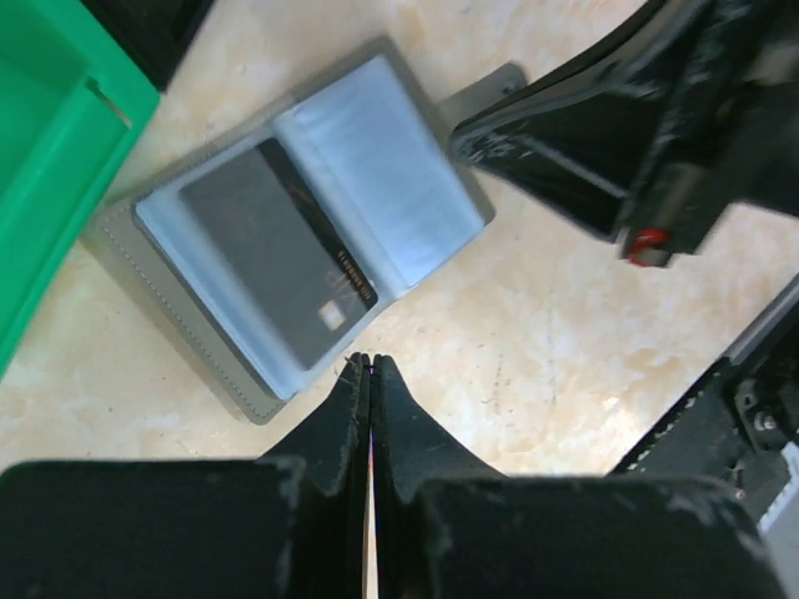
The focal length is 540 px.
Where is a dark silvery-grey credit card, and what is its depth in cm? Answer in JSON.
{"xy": [277, 267], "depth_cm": 21.5}
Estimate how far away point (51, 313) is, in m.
0.201
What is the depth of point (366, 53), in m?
0.252
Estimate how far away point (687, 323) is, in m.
0.352
